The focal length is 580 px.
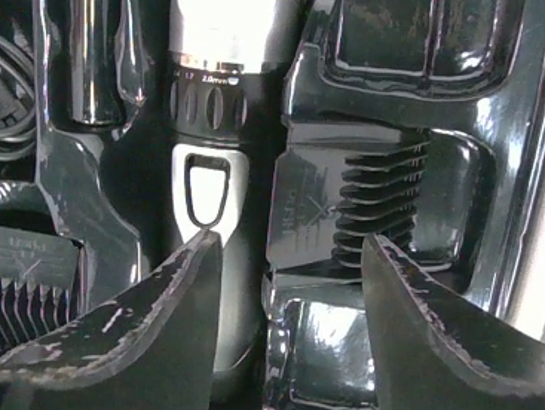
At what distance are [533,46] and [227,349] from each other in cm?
13.3

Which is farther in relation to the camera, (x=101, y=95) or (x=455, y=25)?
(x=101, y=95)

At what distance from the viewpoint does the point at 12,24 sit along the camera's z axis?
0.641 ft

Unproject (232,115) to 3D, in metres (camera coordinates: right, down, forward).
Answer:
(-0.012, -0.026, 0.169)

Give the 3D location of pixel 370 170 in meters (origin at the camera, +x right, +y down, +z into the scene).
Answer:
(0.028, -0.010, 0.168)

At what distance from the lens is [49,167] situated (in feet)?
0.605

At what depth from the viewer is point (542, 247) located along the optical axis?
160 millimetres

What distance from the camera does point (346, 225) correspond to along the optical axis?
175 mm

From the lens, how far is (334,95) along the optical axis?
0.162 meters

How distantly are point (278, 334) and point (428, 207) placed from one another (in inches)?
2.66

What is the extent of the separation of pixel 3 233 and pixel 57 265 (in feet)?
0.070

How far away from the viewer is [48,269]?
0.657 feet

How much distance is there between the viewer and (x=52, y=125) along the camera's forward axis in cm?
18.0

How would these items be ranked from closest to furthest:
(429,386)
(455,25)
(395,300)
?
(429,386)
(395,300)
(455,25)

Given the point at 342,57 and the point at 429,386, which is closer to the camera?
the point at 429,386

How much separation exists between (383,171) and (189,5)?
0.073 m

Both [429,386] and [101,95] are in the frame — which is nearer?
[429,386]

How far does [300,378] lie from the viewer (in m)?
0.203

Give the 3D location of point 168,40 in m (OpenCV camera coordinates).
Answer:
(-0.031, -0.049, 0.171)

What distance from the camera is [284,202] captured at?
0.576 feet

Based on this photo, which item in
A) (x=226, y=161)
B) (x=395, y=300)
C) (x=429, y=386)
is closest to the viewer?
(x=429, y=386)

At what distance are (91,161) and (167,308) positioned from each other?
0.098 m

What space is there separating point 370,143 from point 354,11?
0.122 feet
